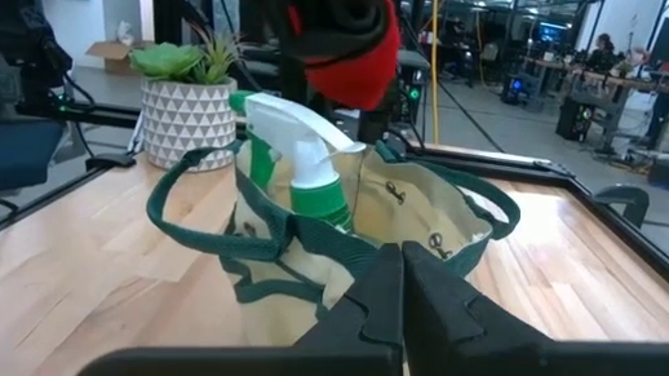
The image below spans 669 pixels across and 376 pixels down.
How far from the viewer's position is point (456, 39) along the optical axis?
5776 millimetres

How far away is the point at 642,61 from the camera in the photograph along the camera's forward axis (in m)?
4.44

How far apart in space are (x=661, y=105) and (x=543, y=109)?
193.7 centimetres

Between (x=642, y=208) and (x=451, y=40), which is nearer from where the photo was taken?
(x=642, y=208)

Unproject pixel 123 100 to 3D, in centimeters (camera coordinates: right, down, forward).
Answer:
(-189.9, -79.3, 388.1)

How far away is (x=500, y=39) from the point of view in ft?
18.34

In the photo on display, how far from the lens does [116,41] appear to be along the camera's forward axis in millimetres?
5600

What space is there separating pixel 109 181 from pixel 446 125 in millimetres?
4790

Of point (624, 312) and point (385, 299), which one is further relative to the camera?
point (624, 312)

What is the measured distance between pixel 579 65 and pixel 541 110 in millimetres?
1099

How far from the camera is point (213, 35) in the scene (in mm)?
691

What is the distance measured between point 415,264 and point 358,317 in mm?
27

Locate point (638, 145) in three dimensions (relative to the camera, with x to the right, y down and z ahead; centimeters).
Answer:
(349.2, -48.9, 454.2)

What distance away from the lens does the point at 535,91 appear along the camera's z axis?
5875 millimetres

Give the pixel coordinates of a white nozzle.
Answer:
[297,147]

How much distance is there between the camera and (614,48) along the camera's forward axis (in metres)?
4.84

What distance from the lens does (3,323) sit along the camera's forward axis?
0.32m

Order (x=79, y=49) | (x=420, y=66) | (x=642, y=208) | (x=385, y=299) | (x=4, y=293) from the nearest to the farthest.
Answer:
(x=385, y=299) → (x=4, y=293) → (x=642, y=208) → (x=420, y=66) → (x=79, y=49)
